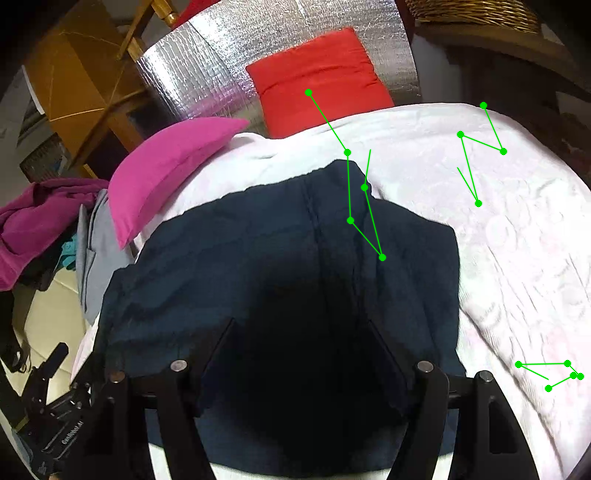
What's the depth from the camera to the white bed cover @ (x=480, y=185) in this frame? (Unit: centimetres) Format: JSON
{"answer_cm": 21.3}
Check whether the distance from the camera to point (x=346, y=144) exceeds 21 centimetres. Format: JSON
{"answer": true}
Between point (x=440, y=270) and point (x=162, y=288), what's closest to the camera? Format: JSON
{"answer": "point (x=440, y=270)"}
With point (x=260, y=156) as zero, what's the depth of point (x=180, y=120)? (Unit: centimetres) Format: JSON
{"answer_cm": 23.8}
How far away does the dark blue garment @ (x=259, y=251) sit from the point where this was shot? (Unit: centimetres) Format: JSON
{"answer_cm": 20.6}
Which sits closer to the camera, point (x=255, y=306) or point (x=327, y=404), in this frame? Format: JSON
{"answer": "point (x=327, y=404)"}
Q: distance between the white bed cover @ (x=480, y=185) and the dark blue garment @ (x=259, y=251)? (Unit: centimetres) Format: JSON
{"answer_cm": 28.6}
